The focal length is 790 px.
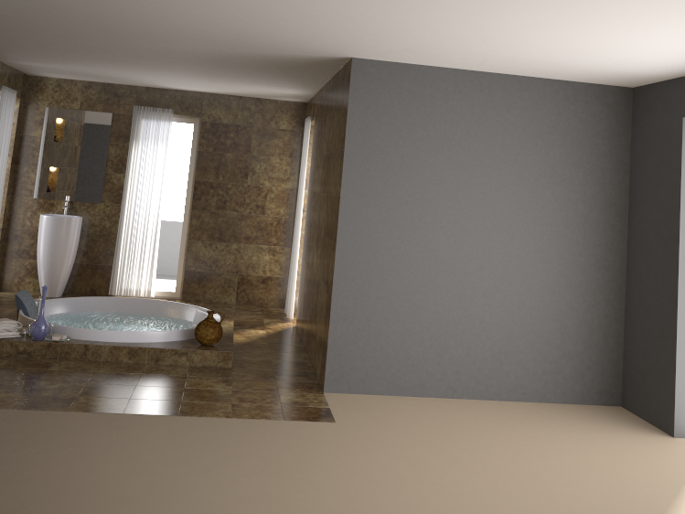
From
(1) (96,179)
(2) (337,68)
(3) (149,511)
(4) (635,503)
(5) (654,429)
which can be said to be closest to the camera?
(3) (149,511)

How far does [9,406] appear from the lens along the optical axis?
5214 mm

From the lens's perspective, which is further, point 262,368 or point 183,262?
point 183,262

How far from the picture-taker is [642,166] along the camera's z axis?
20.1ft

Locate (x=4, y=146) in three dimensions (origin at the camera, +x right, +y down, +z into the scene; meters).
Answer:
(-3.67, -1.19, 8.60)

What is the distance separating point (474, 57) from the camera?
548 centimetres

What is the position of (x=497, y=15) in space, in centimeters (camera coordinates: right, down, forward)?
(85, -129, 411)

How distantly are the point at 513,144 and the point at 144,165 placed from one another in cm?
498

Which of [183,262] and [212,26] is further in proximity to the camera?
[183,262]

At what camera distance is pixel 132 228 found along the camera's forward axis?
954cm

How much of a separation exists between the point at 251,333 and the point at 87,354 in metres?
1.97

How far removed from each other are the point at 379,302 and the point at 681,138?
8.23 ft

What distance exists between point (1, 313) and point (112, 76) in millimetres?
2666

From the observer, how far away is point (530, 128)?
6192 mm

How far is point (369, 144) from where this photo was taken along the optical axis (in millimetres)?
6030

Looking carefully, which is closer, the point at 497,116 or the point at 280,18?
the point at 280,18

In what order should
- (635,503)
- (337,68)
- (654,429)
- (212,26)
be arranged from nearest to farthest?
(635,503)
(212,26)
(654,429)
(337,68)

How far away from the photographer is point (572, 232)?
20.7 ft

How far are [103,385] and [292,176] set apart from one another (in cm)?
446

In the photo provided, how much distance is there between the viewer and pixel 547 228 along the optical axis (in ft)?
20.6

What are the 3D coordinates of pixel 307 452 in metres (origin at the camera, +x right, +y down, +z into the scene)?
(-0.19, 1.07, 4.85)

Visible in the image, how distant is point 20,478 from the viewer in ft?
13.6

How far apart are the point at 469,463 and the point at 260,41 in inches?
121
